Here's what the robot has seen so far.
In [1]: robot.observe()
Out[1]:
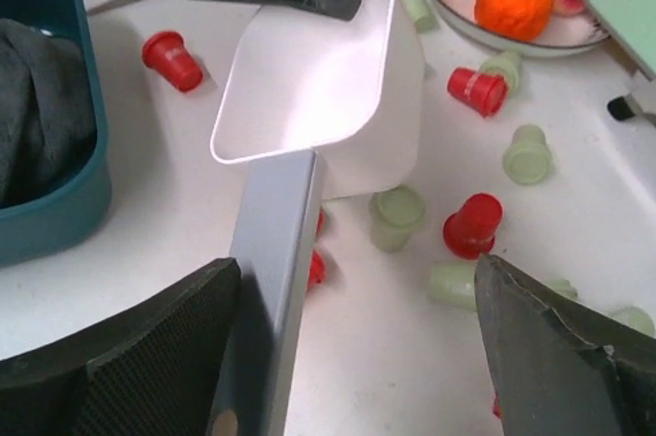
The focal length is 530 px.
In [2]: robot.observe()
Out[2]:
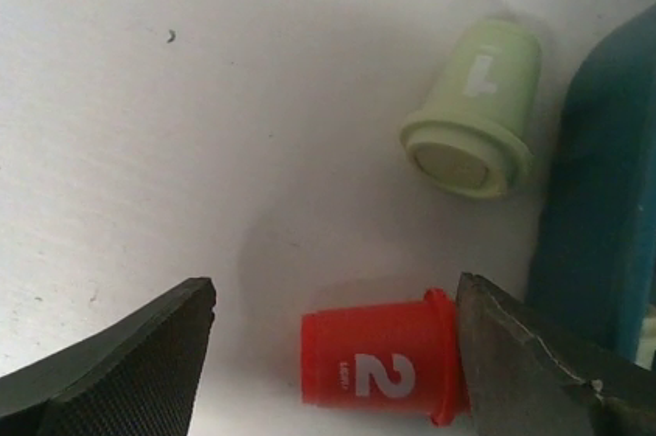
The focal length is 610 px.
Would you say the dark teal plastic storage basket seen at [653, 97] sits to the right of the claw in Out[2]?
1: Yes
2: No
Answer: 1
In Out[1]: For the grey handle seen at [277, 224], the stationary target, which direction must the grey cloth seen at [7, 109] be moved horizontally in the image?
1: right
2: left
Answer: 1
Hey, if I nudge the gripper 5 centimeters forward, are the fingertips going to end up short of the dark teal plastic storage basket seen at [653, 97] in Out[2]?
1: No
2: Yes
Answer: 1
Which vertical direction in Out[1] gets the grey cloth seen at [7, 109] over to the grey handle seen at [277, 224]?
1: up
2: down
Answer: 2
